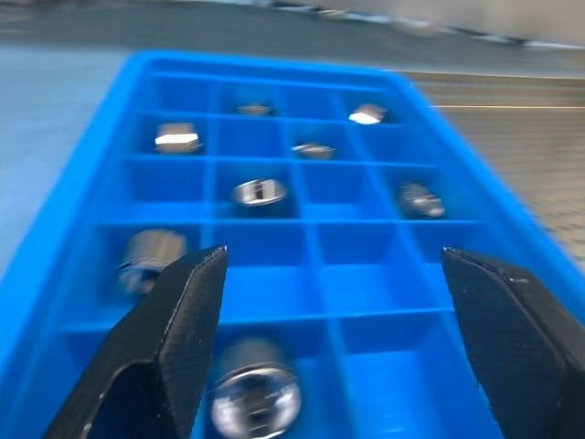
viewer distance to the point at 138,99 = 9.4 inches
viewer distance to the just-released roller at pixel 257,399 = 5.0 inches
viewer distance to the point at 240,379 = 5.0 inches
